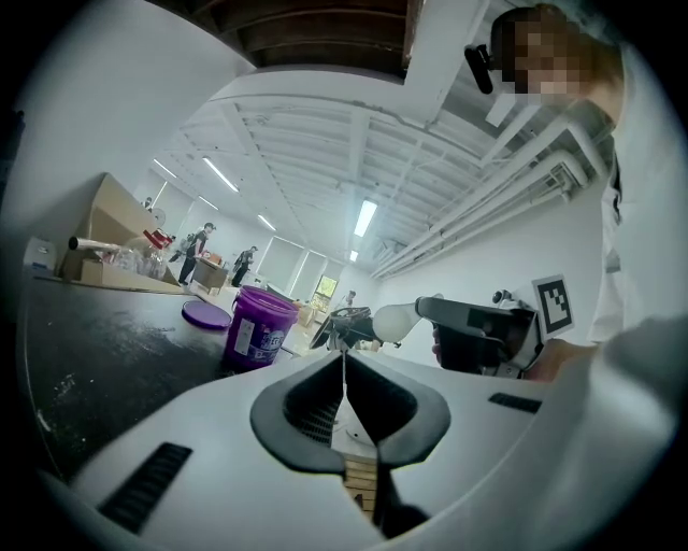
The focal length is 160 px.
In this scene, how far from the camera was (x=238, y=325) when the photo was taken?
31.7 cm

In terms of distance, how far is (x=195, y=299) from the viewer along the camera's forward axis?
0.475 m

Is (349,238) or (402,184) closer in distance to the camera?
(402,184)

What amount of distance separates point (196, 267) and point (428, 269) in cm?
536.0

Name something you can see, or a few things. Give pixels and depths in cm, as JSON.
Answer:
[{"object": "tub", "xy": [258, 329], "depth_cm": 31.9}]

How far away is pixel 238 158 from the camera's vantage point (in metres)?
2.358

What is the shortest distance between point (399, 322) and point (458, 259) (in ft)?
7.525

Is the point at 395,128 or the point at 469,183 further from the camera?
the point at 469,183

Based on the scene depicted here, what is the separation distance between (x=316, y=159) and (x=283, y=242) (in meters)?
2.656

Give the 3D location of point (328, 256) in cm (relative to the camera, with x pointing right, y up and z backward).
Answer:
(-39.4, 38.9, -427.1)

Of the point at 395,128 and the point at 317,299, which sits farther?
the point at 317,299

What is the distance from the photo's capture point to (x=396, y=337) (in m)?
0.186

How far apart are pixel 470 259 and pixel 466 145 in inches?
50.18

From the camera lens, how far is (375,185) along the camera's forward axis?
6.767 ft

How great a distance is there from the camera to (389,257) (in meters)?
3.609

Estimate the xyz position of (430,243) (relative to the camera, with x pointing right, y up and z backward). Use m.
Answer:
(1.270, 0.402, -2.188)

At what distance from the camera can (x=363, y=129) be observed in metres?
1.180

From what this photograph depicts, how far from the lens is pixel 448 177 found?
141.8 centimetres
